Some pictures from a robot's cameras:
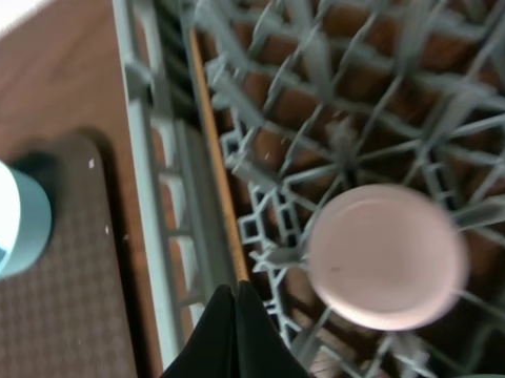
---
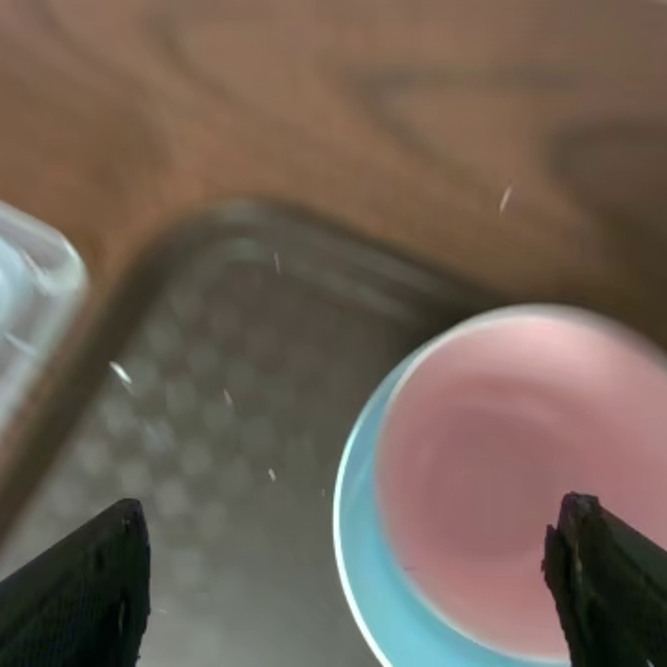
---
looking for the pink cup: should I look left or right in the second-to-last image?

Right

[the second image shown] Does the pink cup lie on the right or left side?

Right

